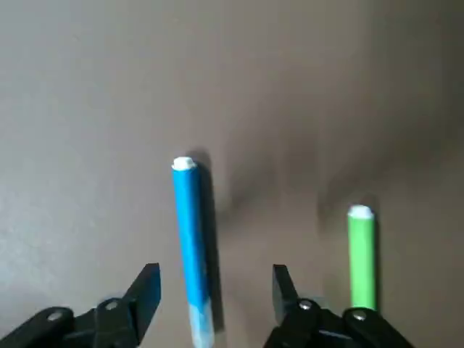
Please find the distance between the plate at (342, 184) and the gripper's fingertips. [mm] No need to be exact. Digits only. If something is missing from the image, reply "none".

none

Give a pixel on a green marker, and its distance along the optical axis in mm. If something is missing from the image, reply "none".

(362, 261), 191mm

